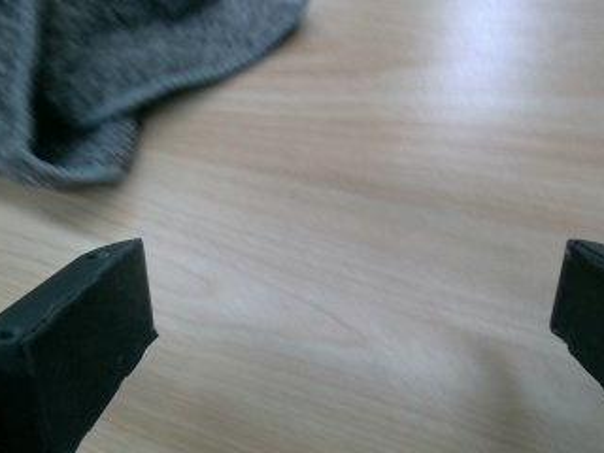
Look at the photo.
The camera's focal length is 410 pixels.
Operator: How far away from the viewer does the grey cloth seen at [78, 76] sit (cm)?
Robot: 17.2 centimetres.
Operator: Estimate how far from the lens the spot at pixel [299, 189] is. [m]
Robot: 0.149 metres.
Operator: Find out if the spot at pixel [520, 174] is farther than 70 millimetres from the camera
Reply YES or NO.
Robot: YES.
